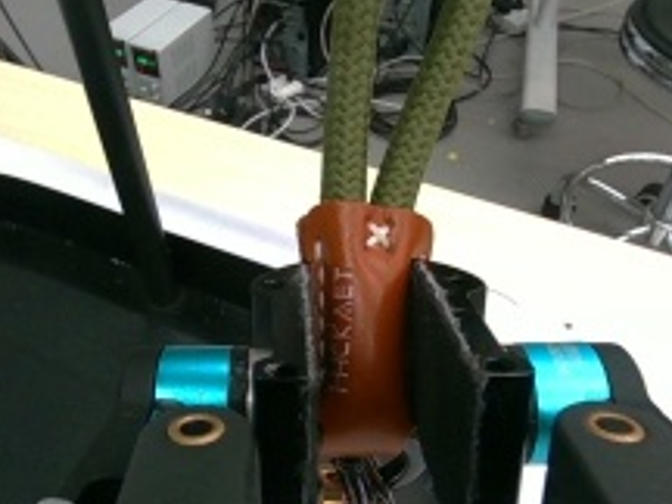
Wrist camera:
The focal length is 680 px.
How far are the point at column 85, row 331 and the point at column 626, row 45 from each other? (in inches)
Around 34.9 inches, point to point.

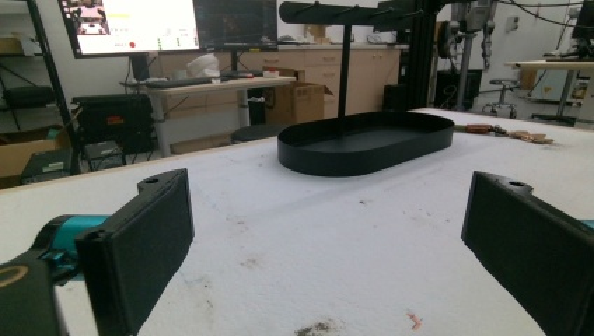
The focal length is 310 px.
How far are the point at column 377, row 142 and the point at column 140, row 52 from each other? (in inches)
Around 60.2 inches, point to point.

